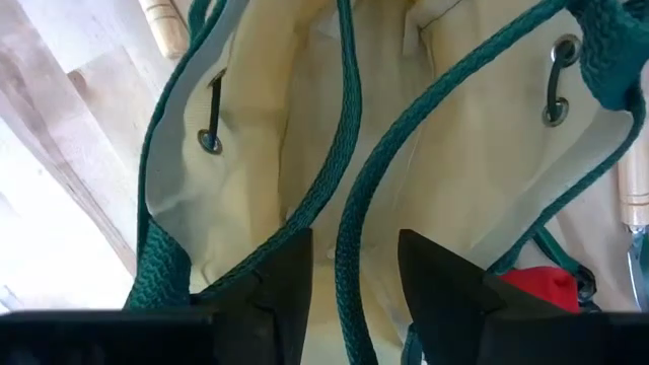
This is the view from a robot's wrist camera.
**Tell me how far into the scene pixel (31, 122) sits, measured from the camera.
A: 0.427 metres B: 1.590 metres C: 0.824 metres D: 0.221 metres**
D: 0.221 metres

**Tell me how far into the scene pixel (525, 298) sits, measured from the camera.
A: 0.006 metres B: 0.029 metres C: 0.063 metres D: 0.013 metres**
C: 0.063 metres

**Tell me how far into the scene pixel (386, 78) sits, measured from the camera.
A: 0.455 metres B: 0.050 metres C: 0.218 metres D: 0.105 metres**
C: 0.218 metres

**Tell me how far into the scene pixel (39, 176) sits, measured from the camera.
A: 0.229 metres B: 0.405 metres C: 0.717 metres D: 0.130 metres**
A: 0.229 metres

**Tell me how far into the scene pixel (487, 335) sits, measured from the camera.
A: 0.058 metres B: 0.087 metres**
A: 0.058 metres

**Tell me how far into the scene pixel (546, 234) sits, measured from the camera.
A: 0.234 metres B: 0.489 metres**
A: 0.234 metres

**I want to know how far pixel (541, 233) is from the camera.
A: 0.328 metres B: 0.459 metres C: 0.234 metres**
C: 0.234 metres

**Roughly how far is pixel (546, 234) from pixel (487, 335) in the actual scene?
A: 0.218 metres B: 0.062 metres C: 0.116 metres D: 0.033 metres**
A: 0.218 metres

